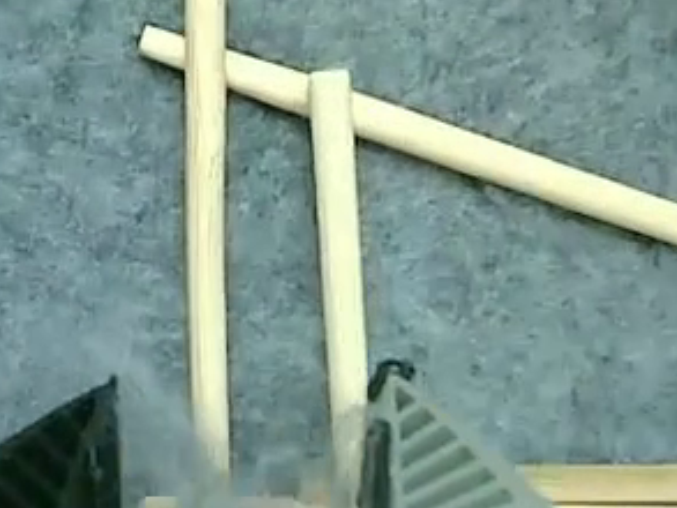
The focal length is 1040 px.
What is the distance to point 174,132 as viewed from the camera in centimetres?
15.0

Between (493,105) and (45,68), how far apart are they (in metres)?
0.065

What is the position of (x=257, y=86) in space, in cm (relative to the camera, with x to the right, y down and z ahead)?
(-1.1, -2.4, 14.6)

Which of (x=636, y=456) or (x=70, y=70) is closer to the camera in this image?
(x=70, y=70)

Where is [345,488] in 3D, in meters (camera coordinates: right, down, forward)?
(0.001, 0.037, 0.165)

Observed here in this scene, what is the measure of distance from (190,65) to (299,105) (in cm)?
1.6

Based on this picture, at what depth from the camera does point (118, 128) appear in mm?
149

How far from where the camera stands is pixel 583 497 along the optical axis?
0.556ft

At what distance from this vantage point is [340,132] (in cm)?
15.0

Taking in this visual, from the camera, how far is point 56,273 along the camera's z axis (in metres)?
0.152

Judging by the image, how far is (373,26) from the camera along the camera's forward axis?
0.492 ft

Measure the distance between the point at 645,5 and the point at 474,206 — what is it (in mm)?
36

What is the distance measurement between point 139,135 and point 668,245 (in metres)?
0.080

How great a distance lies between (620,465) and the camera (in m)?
0.171

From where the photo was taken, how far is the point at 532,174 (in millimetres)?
155

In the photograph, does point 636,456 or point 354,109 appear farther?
point 636,456

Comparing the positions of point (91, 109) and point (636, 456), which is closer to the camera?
point (91, 109)

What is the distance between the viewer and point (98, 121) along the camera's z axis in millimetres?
148

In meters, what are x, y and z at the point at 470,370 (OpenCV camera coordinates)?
(0.020, 0.018, 0.164)
